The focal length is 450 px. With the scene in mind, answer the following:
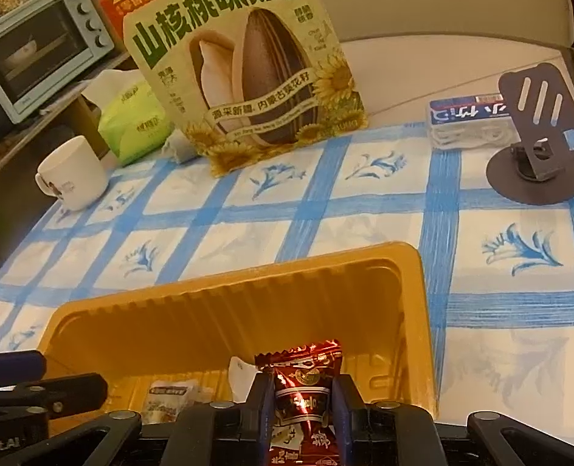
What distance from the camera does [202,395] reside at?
0.281 meters

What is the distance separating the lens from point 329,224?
38.5 cm

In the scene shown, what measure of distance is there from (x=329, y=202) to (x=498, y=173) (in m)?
0.152

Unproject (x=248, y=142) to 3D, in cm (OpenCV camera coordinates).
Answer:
(-4.2, -10.0, 49.3)

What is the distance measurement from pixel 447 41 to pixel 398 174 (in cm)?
34.6

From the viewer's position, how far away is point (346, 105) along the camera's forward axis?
475mm

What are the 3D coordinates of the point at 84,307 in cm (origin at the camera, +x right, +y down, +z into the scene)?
(-15.0, 5.3, 31.1)

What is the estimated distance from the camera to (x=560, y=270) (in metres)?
0.263

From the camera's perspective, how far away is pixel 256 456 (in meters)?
0.085

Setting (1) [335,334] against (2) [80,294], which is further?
(2) [80,294]

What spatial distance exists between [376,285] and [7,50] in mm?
1258

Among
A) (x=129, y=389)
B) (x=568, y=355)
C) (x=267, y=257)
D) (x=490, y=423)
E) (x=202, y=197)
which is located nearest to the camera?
(x=490, y=423)

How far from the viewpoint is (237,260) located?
393 mm

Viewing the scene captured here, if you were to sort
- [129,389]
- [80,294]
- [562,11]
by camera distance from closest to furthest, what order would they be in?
[129,389]
[80,294]
[562,11]

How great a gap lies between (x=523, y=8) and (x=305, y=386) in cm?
106.4

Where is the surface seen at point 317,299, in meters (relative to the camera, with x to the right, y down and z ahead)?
(0.018, 0.039, 0.262)

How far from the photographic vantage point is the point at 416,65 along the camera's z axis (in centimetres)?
57.2

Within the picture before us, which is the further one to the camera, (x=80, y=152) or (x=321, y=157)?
(x=80, y=152)

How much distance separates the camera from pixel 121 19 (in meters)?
0.388

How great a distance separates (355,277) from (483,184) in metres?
0.177

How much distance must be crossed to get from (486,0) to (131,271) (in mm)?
948

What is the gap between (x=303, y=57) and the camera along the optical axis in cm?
43.0

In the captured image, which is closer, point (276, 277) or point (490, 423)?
point (490, 423)
